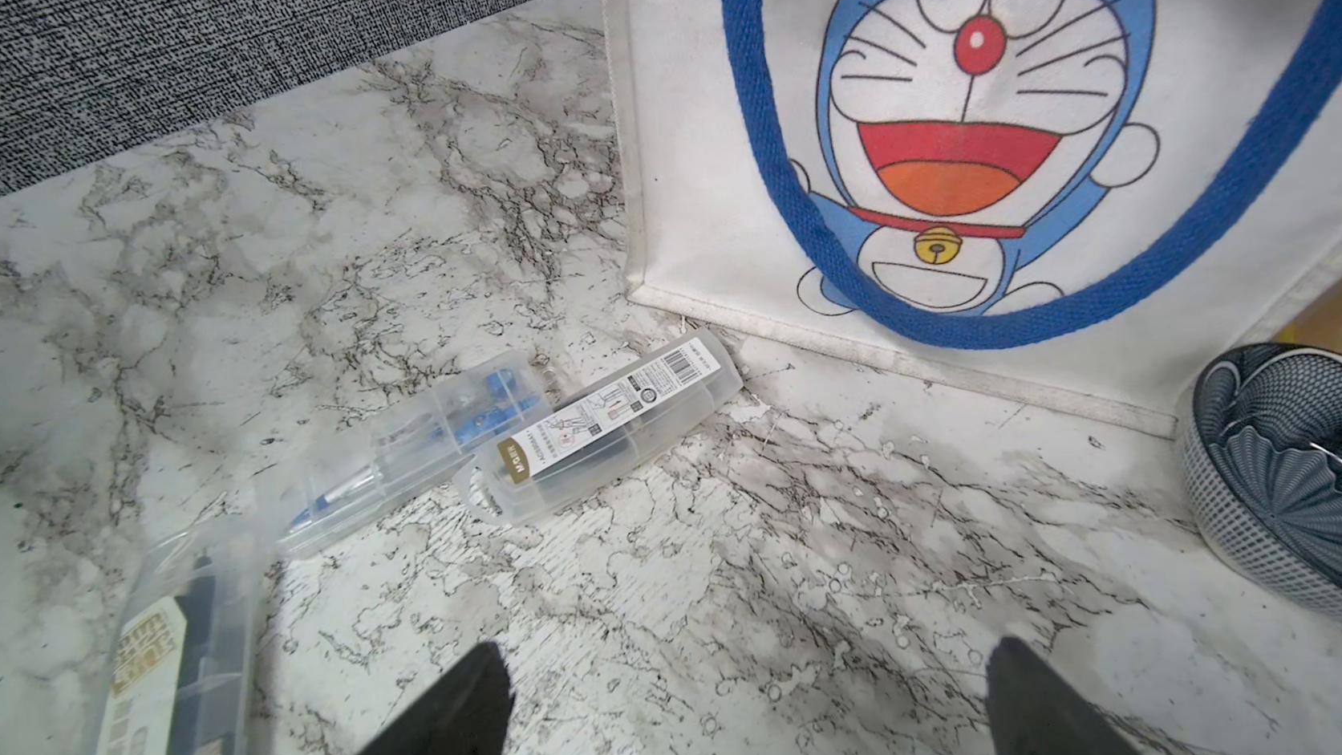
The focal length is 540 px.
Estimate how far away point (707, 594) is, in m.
0.23
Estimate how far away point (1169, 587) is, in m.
0.24
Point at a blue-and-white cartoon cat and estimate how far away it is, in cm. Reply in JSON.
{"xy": [959, 98], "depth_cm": 19.5}
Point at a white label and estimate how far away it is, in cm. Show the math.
Location: (606, 426)
Opposite edges: (506, 464), (709, 352)
Apparent size = sqrt((709 - 506)^2 + (464 - 352)^2) = 232 px
True size ≈ 10.9 cm
Distance from the camera = focal length * true size / apparent size = 540 * 10.9 / 232 = 25.4 cm
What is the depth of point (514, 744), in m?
0.20
